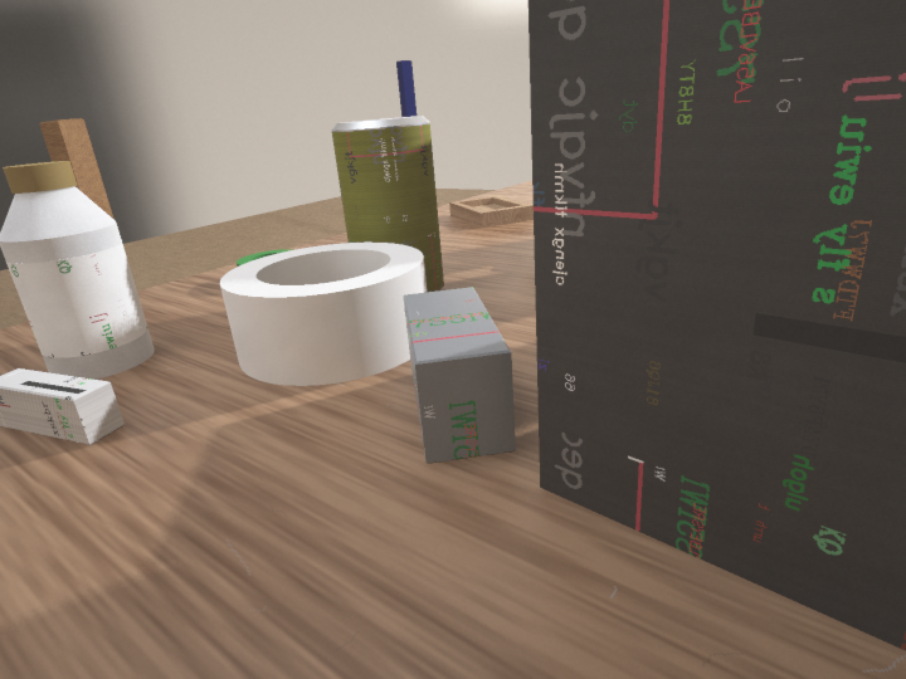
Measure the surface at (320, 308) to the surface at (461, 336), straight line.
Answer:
88mm
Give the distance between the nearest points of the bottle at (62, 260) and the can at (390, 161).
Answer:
136mm
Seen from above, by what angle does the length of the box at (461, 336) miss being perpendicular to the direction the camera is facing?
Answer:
82 deg
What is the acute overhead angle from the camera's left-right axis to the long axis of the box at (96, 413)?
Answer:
22 deg
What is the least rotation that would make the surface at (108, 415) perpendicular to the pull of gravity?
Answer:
90 deg
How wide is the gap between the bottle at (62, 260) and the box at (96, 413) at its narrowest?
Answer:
31mm
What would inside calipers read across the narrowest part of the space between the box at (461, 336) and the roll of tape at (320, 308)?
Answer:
15mm
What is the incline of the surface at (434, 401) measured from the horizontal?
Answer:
90 deg
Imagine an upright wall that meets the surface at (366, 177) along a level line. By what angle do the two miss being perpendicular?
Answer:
90 deg
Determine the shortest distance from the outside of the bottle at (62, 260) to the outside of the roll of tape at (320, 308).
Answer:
58mm
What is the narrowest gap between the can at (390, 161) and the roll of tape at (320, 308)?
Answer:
6mm
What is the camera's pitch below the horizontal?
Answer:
22 deg
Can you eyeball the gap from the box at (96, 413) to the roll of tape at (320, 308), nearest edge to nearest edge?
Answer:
64mm
